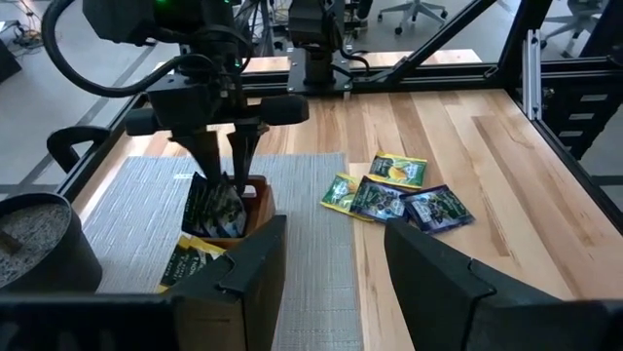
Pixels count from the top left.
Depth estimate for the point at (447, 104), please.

approx. 23.2 inches

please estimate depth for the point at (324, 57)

approx. 23.4 inches

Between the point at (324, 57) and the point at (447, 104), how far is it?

approx. 9.8 inches

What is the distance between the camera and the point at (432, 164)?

approx. 18.9 inches

